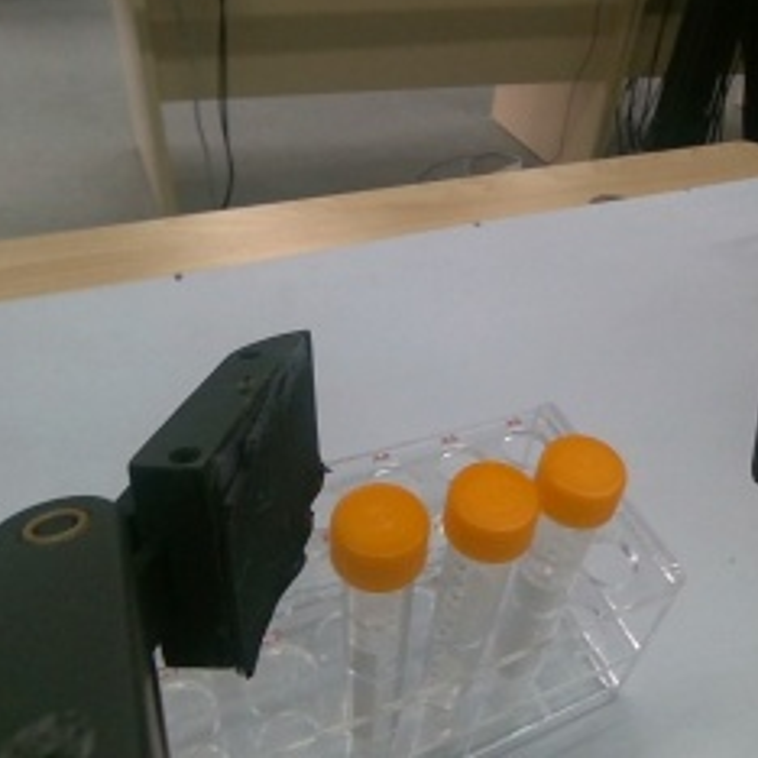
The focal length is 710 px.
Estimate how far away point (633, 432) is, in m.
0.353
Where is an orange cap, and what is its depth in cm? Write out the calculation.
Position in the image: (377, 536)
Edges: (380, 484), (380, 591)
Apparent span = 591 - 484 = 107 px
Actual span ~ 2.2 cm
Distance = focal length * actual span / apparent span = 710 * 2.2 / 107 = 14.6 cm
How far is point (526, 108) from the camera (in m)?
2.170
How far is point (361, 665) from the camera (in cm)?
17.2
